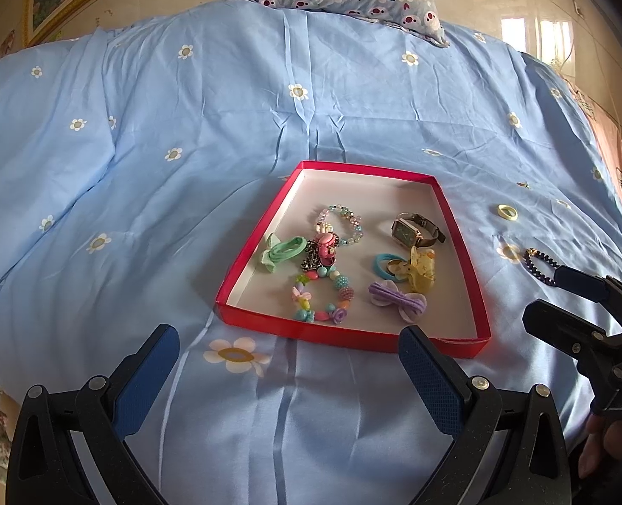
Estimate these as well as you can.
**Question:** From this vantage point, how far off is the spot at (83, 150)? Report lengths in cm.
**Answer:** 45.8 cm

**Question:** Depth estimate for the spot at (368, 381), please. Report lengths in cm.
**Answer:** 16.1 cm

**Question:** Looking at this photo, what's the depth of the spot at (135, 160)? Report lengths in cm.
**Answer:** 53.9 cm

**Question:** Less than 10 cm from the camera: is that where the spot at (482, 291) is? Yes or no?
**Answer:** no

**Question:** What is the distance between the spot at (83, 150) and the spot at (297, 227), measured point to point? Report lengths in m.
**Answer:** 0.648 m

